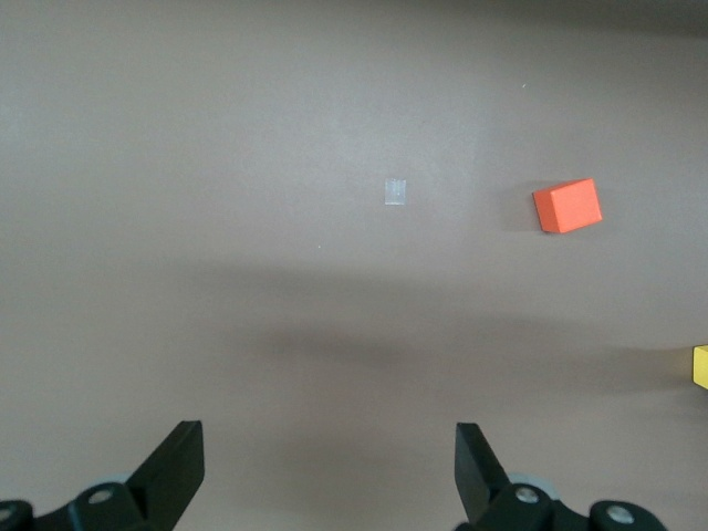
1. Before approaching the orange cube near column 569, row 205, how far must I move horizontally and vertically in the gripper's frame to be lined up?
24.4 centimeters to the right, 10.7 centimeters up.
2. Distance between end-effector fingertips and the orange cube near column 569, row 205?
About 41.6 centimeters.
